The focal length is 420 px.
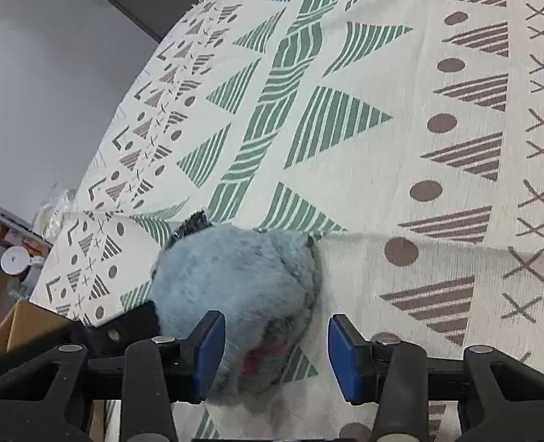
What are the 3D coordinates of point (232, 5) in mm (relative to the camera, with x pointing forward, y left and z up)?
(532, 55, 294)

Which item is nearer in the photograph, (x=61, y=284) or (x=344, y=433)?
(x=344, y=433)

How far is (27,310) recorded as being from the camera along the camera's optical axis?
32.1 centimetres

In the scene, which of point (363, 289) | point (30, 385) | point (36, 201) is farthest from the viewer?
point (36, 201)

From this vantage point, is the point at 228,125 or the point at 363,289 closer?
the point at 363,289

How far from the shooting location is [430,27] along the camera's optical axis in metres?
0.262

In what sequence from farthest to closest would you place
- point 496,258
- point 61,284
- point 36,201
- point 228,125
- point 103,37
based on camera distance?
point 103,37
point 36,201
point 61,284
point 228,125
point 496,258

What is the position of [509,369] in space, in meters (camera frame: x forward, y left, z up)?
(0.076, -0.050, -0.031)

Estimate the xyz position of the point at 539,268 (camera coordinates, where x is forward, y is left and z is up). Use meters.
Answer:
(0.152, -0.111, -0.020)

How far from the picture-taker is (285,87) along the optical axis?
35.7 centimetres

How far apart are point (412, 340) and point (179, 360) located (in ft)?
0.399

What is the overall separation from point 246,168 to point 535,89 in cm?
22.1

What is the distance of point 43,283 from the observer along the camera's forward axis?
55.9cm

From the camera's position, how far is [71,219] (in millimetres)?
572

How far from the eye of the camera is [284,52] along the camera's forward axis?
0.382 m

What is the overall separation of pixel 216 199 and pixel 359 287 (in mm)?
166

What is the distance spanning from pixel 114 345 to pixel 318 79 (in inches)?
9.67

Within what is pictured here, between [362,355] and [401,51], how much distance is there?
0.236m

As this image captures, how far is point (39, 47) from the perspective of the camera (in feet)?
4.262

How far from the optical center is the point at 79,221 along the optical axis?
0.545 meters

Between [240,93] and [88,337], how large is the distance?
31.8cm

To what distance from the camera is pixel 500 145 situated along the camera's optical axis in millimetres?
195

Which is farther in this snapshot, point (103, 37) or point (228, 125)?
point (103, 37)
